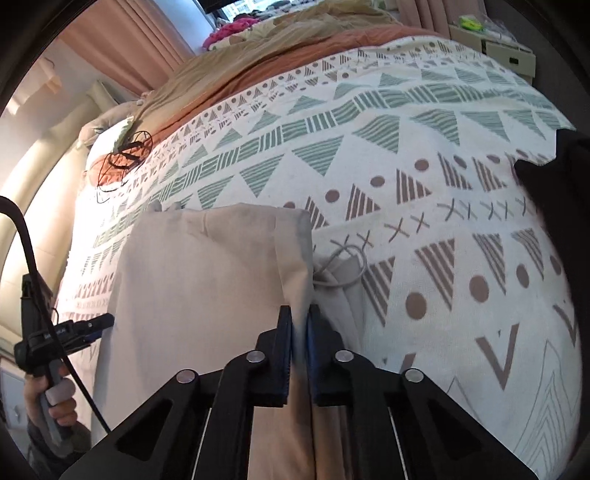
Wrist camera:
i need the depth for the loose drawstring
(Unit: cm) 16.2 cm
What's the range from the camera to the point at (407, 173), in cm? 18.4 cm
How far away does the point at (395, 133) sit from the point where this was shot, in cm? 21.7 cm
